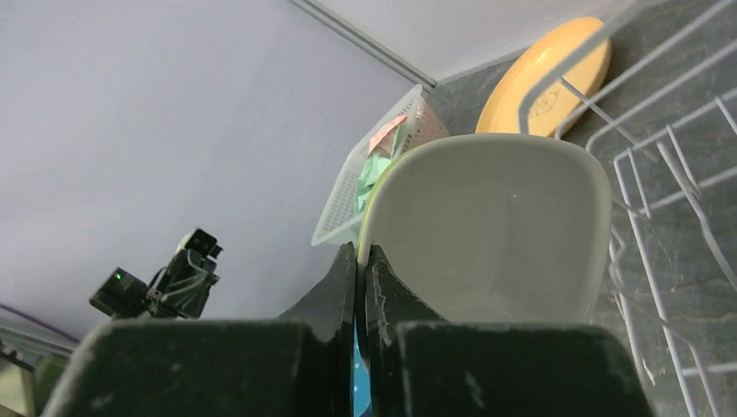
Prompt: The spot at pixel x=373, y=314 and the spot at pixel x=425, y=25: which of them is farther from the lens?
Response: The spot at pixel x=425, y=25

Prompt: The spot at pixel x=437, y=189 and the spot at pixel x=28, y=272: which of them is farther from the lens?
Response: The spot at pixel x=28, y=272

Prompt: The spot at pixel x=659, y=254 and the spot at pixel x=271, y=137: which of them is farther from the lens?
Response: The spot at pixel x=271, y=137

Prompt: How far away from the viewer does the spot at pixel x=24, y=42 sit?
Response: 0.798 m

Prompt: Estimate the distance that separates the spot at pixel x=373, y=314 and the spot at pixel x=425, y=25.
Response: 0.766 m

